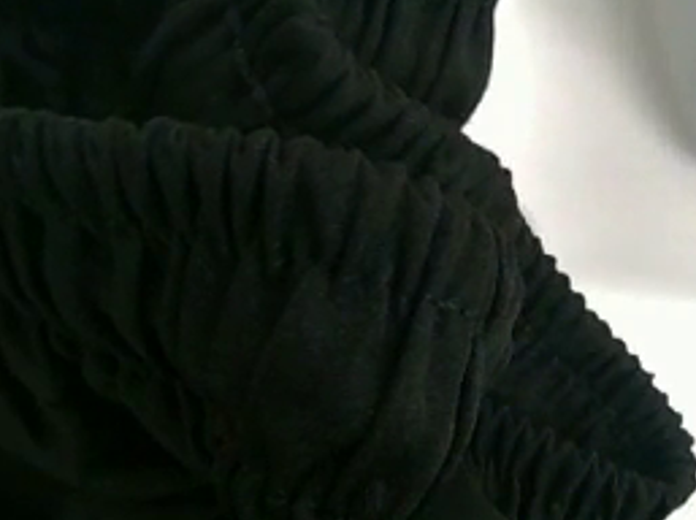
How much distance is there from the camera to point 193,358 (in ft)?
0.333

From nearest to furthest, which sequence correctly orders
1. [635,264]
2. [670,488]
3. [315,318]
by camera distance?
[315,318]
[670,488]
[635,264]

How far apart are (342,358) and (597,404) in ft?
0.177

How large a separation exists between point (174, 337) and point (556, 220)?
0.314m

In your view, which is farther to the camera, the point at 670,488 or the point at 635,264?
the point at 635,264

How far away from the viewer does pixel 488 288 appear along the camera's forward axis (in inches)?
3.96

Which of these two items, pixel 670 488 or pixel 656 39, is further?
pixel 656 39

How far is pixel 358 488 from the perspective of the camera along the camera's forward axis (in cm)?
9.5

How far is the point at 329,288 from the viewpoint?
9.7cm

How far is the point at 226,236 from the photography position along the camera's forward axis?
0.100 meters

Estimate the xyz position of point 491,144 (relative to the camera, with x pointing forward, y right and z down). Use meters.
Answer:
(0.399, 0.054, -0.043)

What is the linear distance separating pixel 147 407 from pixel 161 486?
12mm

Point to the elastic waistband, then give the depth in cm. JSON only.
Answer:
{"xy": [245, 169], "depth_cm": 9.7}

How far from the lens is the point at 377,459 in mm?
95

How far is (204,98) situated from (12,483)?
0.213 m

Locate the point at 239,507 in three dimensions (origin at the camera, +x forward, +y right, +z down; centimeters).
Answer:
(9.6, -1.0, 2.2)

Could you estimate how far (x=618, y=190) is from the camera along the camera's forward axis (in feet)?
1.354

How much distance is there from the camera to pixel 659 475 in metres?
0.140
